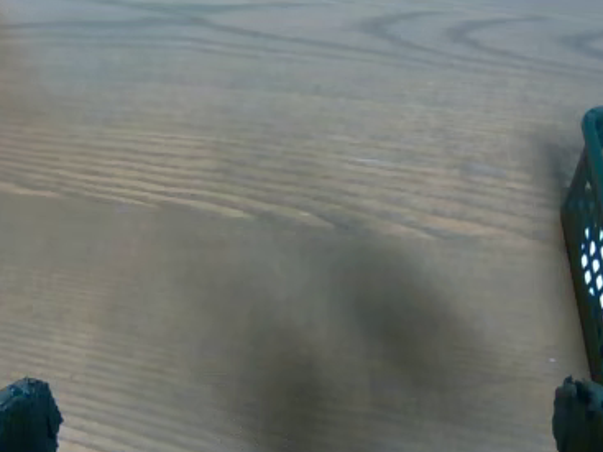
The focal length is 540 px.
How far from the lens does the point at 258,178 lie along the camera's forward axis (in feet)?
1.41

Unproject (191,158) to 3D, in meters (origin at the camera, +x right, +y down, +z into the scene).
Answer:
(-0.092, -0.056, 0.446)

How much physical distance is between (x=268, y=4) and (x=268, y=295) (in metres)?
0.35

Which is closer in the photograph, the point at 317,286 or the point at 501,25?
the point at 317,286

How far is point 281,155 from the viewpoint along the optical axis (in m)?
0.44

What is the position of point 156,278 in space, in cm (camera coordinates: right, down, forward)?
(-10.3, 3.7, 37.9)

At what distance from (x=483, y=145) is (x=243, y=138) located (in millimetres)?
201

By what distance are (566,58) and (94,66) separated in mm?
455

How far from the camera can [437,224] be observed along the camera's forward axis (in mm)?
396

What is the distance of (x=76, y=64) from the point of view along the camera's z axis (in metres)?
0.53

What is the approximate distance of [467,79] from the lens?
1.603 feet

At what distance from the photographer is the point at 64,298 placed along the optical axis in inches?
14.67

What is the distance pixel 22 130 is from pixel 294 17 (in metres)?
0.29

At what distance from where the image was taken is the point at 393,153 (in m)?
0.44

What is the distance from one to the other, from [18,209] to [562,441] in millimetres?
428

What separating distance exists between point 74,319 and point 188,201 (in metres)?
0.12

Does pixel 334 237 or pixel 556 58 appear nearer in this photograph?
pixel 334 237

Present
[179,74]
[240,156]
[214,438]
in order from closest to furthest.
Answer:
[214,438] → [240,156] → [179,74]

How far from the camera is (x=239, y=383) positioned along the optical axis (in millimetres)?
332

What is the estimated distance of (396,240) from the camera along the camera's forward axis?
15.35 inches

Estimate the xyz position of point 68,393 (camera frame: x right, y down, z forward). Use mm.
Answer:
(-146, 105, 333)

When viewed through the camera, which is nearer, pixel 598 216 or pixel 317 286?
pixel 598 216

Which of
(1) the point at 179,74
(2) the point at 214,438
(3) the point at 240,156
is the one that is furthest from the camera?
(1) the point at 179,74
